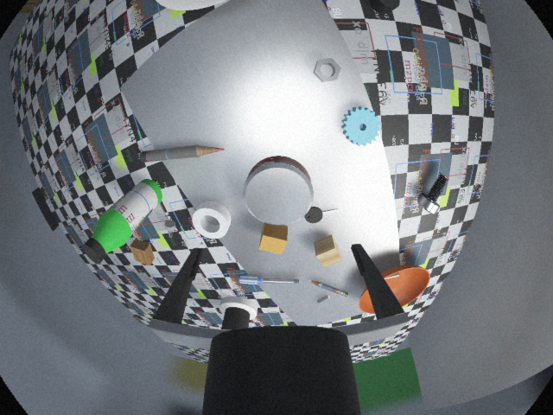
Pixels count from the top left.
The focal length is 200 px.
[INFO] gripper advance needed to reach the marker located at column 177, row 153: 13.3 centimeters
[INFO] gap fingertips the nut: 19.5 centimeters
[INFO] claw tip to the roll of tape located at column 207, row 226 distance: 19.4 centimeters
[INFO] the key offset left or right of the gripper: 6.0 centimeters to the right
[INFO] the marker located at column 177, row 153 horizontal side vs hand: left
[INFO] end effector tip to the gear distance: 17.4 centimeters
